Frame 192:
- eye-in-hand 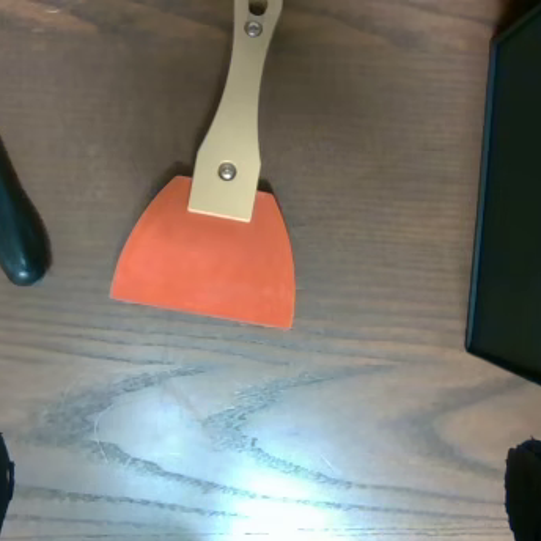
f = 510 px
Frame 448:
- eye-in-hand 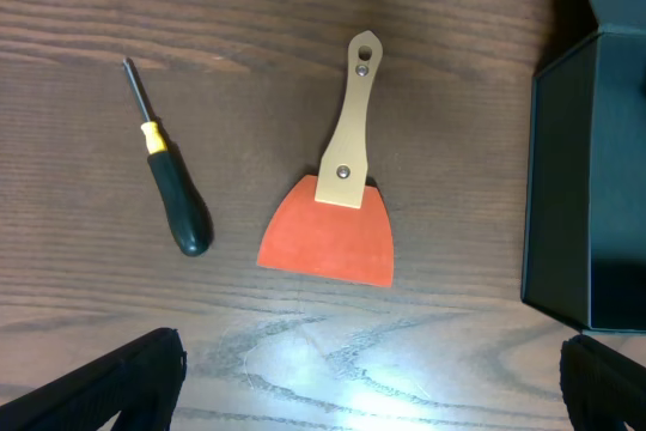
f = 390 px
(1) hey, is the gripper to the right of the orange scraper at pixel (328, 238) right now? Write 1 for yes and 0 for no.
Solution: 1
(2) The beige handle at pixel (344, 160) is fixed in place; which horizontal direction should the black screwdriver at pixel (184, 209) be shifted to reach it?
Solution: Right
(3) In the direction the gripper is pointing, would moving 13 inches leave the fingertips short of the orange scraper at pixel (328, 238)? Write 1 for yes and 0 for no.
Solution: 0
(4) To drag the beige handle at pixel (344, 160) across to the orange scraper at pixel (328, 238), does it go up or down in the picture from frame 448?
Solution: Down
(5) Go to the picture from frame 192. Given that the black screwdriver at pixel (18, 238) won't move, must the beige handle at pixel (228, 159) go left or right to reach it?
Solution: Left
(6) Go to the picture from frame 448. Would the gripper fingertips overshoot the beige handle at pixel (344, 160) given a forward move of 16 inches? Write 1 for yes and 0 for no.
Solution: 1
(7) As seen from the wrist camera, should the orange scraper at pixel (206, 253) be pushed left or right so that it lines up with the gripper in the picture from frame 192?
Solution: Right
